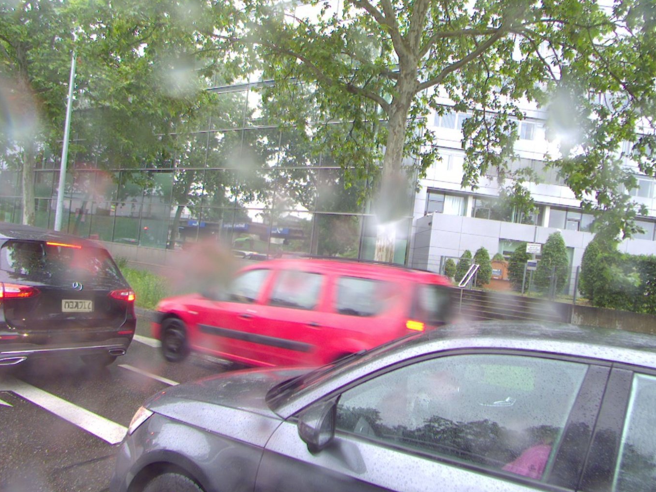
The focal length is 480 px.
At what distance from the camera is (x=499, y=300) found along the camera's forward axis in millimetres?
18085

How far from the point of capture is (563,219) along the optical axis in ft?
150

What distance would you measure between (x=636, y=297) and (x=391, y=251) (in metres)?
10.00

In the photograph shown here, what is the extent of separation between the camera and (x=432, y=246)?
37.3 meters

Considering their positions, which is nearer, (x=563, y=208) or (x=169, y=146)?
(x=169, y=146)

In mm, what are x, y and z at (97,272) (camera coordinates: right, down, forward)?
(-2406, 269, 5154)

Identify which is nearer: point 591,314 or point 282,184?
point 591,314

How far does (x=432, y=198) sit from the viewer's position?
45943 millimetres

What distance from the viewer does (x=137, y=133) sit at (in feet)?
57.5

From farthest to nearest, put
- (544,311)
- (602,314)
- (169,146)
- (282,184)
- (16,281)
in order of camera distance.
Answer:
(282,184)
(169,146)
(544,311)
(602,314)
(16,281)

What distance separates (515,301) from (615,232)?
31.9ft

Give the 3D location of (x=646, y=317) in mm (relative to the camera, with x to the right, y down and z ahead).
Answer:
(10015, 2147, 14522)

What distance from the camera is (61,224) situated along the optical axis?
15.3 metres

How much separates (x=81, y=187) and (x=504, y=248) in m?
39.7

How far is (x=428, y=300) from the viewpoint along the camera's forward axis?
4.89m

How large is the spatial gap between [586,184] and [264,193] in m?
30.4

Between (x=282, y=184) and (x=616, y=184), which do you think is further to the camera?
(x=282, y=184)

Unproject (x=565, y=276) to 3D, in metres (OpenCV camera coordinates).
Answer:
(9.87, 1.23, 19.43)

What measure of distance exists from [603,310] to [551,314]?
6.08ft

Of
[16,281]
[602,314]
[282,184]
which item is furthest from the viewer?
[282,184]

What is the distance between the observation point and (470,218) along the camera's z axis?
145ft

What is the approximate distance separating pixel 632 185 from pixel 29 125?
1913 cm

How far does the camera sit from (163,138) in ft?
70.1
